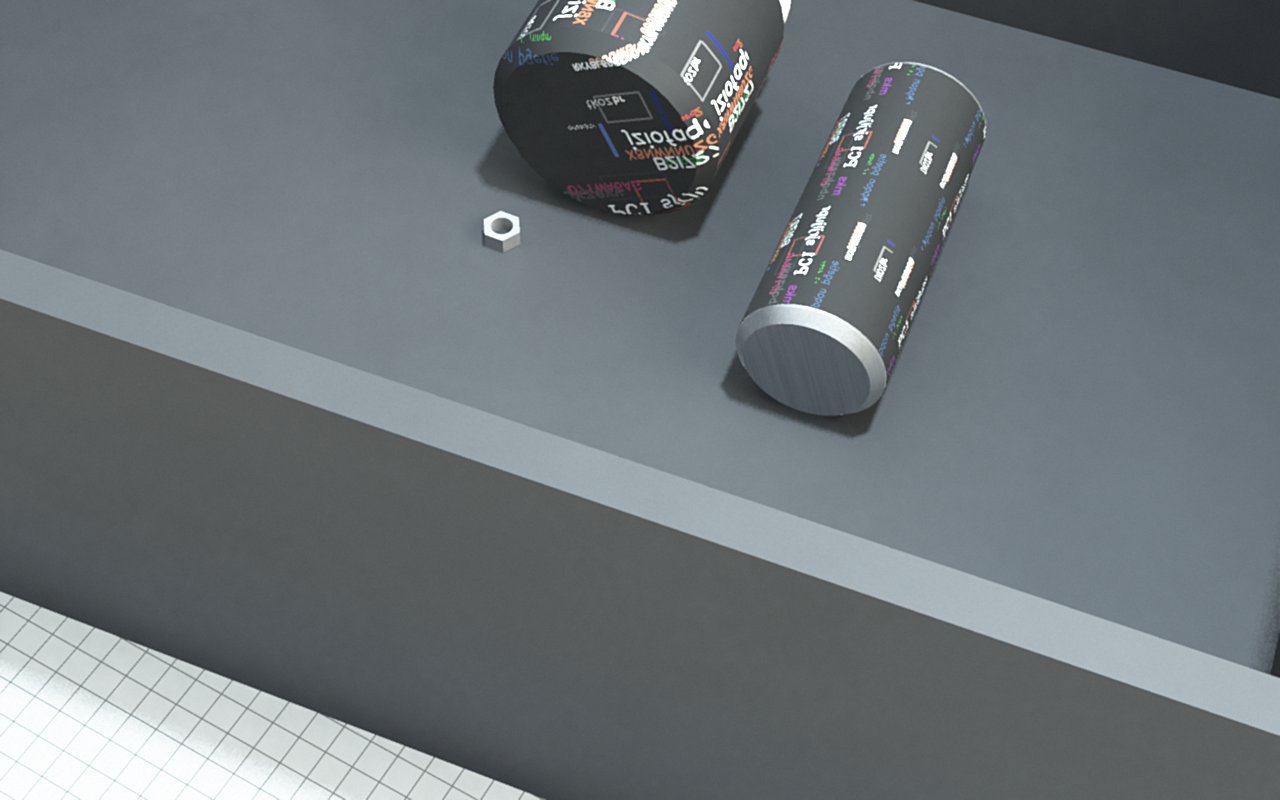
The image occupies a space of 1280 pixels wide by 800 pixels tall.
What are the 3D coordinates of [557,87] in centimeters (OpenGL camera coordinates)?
(-2.9, 11.0, -64.6)

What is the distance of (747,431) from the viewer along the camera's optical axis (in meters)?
0.633

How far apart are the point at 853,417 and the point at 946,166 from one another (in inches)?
3.77

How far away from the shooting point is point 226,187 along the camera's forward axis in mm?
699

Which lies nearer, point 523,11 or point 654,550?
point 654,550

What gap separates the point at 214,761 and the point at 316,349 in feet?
0.521

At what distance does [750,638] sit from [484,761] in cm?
14.5

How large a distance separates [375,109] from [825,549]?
0.380m

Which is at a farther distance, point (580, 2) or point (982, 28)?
point (982, 28)

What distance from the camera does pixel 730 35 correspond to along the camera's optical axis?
65.1 centimetres

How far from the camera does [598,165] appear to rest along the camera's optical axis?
66.9 centimetres

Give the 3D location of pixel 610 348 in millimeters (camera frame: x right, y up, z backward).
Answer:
(-10, 18, -655)

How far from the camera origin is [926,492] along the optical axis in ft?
2.032

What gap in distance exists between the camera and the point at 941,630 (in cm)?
40.0

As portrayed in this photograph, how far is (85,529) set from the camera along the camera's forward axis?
0.532 m

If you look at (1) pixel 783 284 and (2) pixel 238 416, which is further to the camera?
(1) pixel 783 284

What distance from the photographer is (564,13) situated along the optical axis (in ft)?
2.090

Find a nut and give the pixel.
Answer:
(502, 224)
